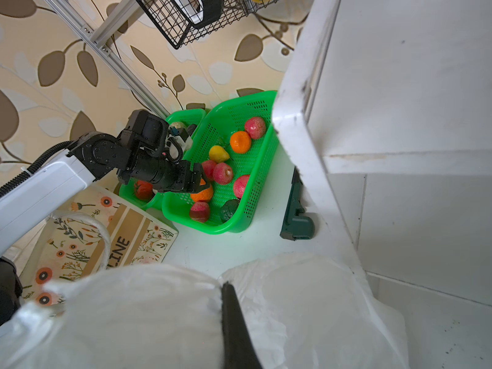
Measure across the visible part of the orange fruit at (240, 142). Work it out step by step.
Actual size ≈ 5.8 cm
Edge pixels: (240, 131), (240, 153)
Size in pixels = 153 − 131 = 22 px
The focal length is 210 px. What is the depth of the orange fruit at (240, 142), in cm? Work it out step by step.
Depth = focal length × actual size / size in pixels = 210 × 5.8 / 22 = 55.4 cm
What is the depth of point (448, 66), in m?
0.070
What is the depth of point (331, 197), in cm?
10.0
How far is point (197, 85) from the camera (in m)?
0.639
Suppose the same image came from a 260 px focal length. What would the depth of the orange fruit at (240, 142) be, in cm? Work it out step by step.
Depth = focal length × actual size / size in pixels = 260 × 5.8 / 22 = 68.5 cm
